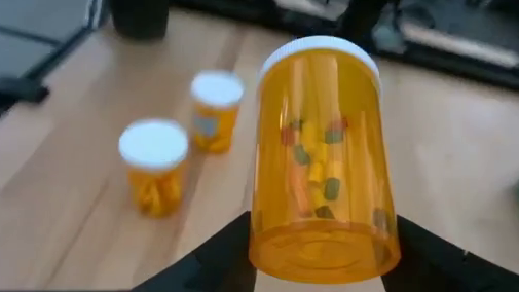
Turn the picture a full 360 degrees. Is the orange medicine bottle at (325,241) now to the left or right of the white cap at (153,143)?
right

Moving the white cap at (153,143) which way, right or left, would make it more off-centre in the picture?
left

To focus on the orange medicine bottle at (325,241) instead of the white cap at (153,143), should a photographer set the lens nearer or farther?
nearer

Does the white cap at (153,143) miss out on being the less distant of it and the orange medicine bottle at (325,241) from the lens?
yes

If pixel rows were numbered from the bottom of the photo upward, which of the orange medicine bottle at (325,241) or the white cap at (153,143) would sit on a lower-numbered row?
the orange medicine bottle

